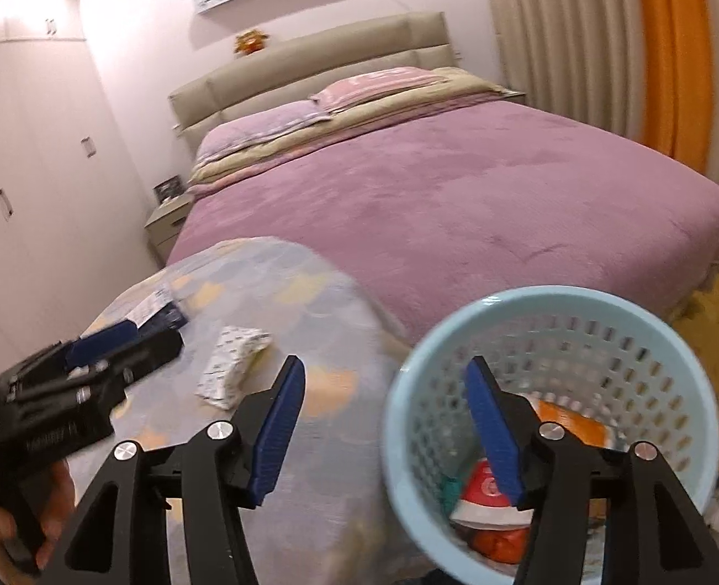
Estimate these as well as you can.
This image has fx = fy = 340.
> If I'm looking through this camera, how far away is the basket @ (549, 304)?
28.2 cm
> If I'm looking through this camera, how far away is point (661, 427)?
19.6 cm
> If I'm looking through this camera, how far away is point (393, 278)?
64.1 cm
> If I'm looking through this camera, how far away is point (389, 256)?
69.7 cm
